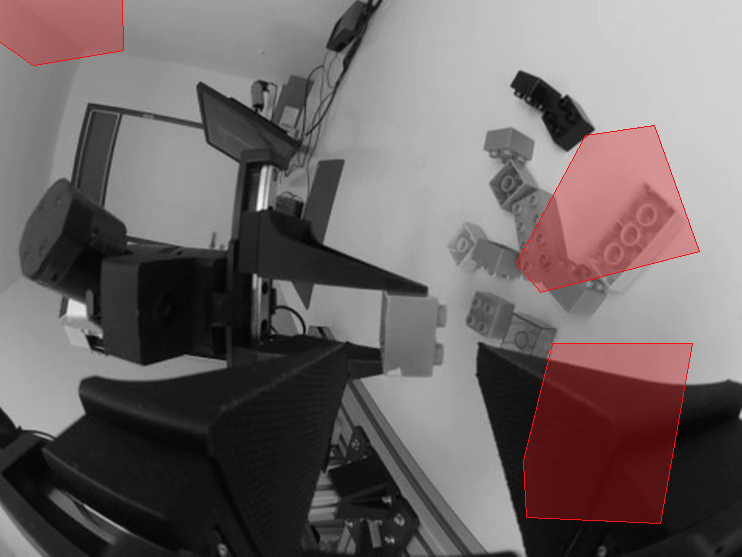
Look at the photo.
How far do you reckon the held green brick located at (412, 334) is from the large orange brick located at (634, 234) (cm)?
14.5

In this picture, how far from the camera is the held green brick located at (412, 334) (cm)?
14.7

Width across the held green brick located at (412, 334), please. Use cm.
2.5

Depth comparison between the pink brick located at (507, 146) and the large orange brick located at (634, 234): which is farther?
pink brick

